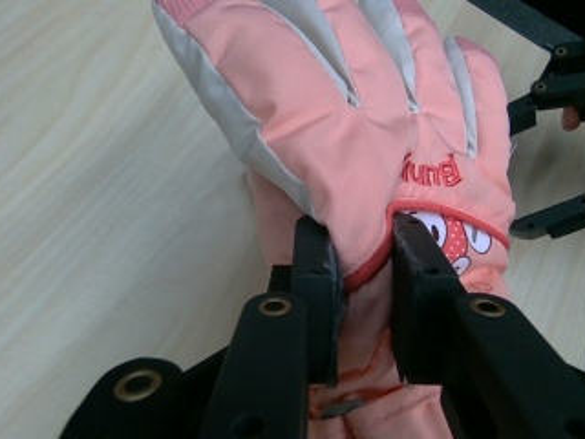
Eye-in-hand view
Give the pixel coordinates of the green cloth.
green cloth not visible

Check the photo: how much farther is the glove at [346, 110] than point [459, 370]? Roughly is fine. Say it as you would aloud.
three centimetres

